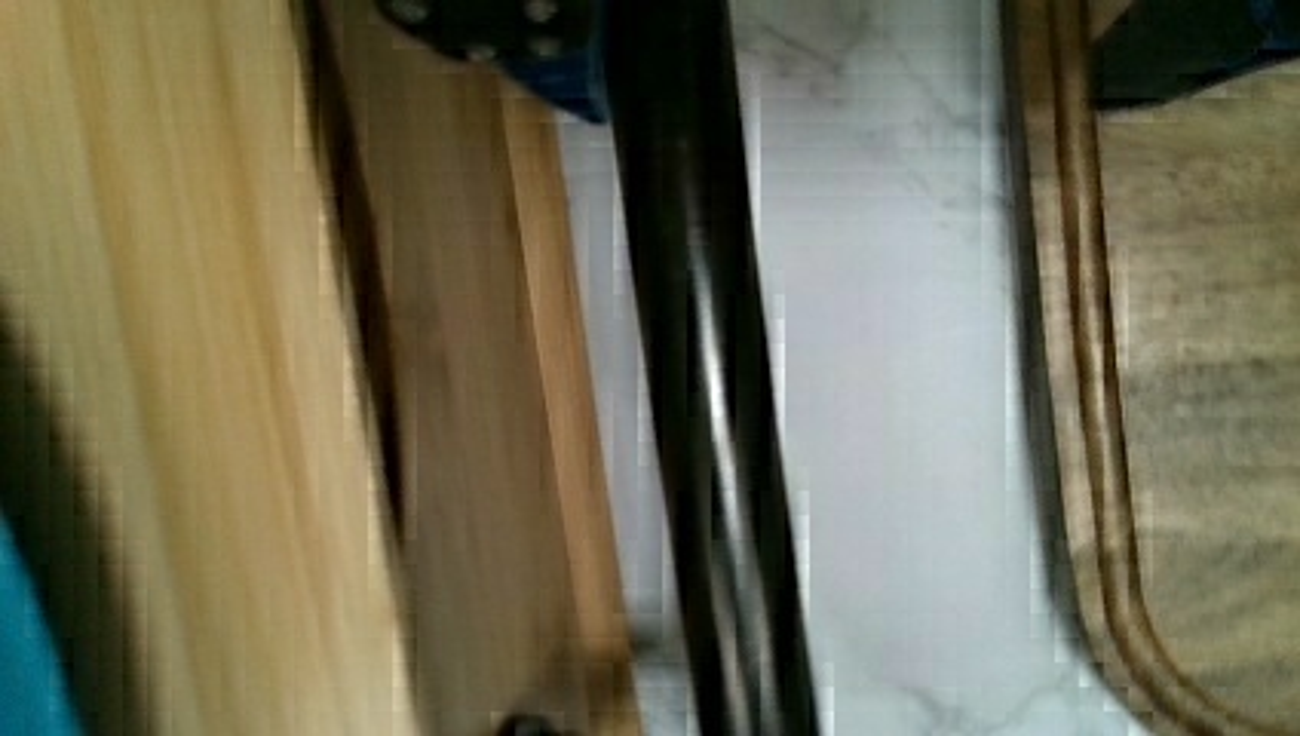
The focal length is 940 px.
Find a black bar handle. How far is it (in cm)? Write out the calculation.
Location: (669, 56)
Endpoints: (647, 376), (769, 360)
Size in the image = sqrt((769 - 647)**2 + (376 - 360)**2) = 123 px
Actual size ~ 2.0 cm
Distance from the camera = focal length * actual size / size in the image = 940 * 2.0 / 123 = 15.3 cm
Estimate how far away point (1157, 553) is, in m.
0.218
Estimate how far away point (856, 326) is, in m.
0.236
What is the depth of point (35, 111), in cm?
12.0
